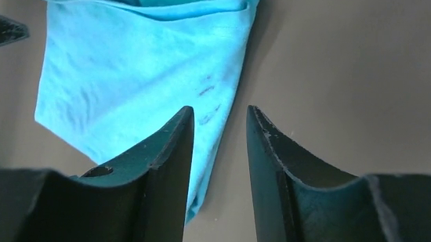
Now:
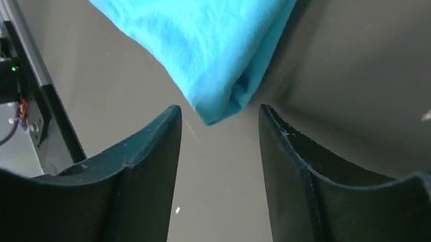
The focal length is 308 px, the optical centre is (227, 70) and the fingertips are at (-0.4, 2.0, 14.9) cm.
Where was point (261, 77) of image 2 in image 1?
[203, 197]
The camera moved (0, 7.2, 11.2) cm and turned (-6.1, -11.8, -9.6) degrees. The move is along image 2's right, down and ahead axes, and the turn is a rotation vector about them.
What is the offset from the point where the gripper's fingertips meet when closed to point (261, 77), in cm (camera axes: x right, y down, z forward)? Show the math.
In image 1: (203, 197)
Lens distortion: small
With the camera's turn undone = (203, 197) rotated by (6.1, 11.8, 9.6) degrees = (249, 160)
Disparity in y = 160 - 77 = 83 px
Pixels from centre = 160 - 70 = 90 px
Depth = (focal length * move down - pixels from centre * move ahead) / disparity = (308 * 7.2 - 90 * 11.2) / 83 = (2217.6 - 1008) / 83 = 1209.6 / 83 = 14.6 cm
Right of the camera = (x - centre x) * depth / focal length = (261 - 227) * 14.6 / 308 = 1.6 cm
Down from the camera = (y - centre y) * depth / focal length = (77 - 70) * 14.6 / 308 = 0.3 cm
From the fingertips = (right, down, depth) - fingertips = (1.6, 0.3, 14.6) - (-0.4, 2.0, 14.9) = (2.0, -1.7, -0.3) cm
Between the fingers? maybe
